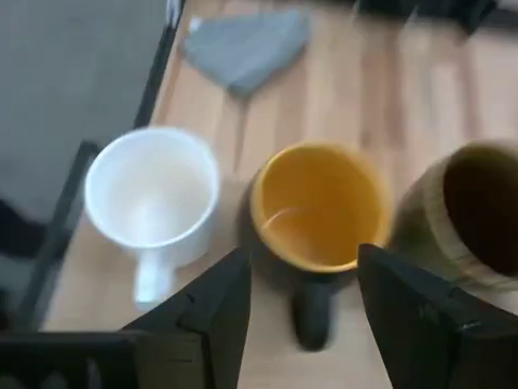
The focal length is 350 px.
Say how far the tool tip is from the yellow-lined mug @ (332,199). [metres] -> 0.176 m
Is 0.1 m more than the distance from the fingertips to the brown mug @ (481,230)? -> No
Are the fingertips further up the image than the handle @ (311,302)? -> Yes
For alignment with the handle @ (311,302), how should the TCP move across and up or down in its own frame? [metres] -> Right by 0.017 m; down by 0.099 m
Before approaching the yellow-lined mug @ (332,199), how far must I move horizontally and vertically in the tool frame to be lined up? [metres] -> Right by 0.038 m; down by 0.045 m
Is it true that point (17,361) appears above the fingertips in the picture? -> No
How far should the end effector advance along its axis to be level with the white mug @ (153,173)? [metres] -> 0.167 m
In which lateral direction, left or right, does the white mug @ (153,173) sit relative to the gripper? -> Left
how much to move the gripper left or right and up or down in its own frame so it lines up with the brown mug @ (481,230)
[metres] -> Right by 0.169 m; down by 0.076 m
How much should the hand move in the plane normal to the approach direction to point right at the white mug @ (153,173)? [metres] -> Left by 0.103 m; down by 0.024 m
